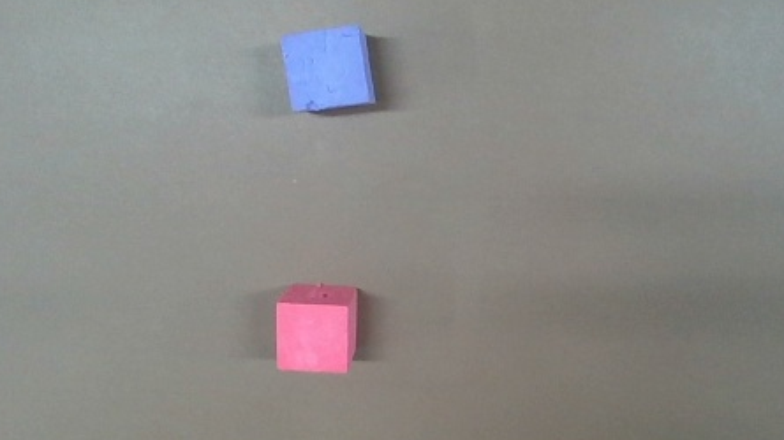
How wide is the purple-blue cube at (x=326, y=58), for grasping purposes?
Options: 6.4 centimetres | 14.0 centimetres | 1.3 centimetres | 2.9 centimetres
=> 6.4 centimetres
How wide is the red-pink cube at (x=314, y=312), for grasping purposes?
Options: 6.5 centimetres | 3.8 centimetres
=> 6.5 centimetres
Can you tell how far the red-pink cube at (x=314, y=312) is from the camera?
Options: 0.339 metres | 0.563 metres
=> 0.563 metres
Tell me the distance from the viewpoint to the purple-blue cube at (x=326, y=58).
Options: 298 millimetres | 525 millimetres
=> 525 millimetres
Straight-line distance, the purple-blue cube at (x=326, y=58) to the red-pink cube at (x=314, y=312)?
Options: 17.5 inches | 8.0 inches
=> 8.0 inches
